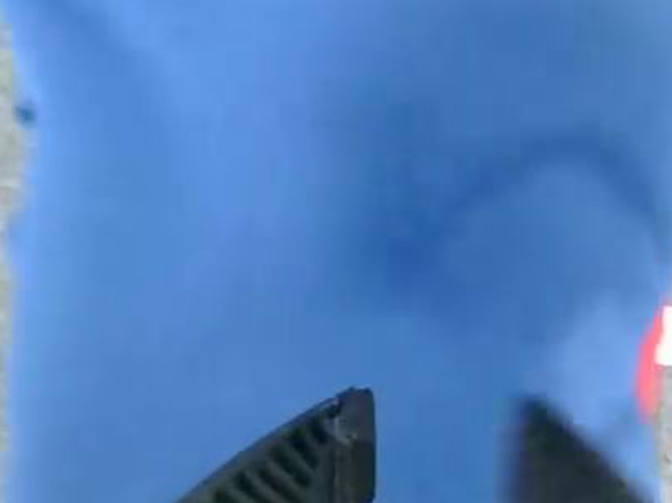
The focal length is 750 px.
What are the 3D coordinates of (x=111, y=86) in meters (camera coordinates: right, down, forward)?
(-0.043, -0.032, 0.154)

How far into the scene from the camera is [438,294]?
0.506 feet

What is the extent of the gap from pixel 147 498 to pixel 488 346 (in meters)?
0.078

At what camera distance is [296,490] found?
0.346ft

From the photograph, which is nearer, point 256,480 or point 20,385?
point 256,480

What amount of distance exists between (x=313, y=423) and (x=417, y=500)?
5.0 cm

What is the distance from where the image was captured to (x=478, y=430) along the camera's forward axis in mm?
156

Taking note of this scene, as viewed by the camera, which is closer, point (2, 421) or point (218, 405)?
point (218, 405)

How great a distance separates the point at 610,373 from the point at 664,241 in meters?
0.031

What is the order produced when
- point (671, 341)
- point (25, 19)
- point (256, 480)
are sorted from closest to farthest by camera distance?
point (256, 480) → point (25, 19) → point (671, 341)

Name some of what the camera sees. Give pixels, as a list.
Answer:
- blue shirt [348, 141]

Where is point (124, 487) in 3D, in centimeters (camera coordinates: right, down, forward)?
(-4.3, 4.9, 16.0)

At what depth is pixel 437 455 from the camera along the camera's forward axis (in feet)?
0.516

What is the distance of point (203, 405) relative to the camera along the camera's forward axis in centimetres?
15.8

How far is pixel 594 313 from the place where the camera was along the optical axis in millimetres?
154

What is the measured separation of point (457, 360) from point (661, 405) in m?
0.081

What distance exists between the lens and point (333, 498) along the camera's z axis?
11.6 centimetres

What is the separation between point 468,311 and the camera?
0.154 m
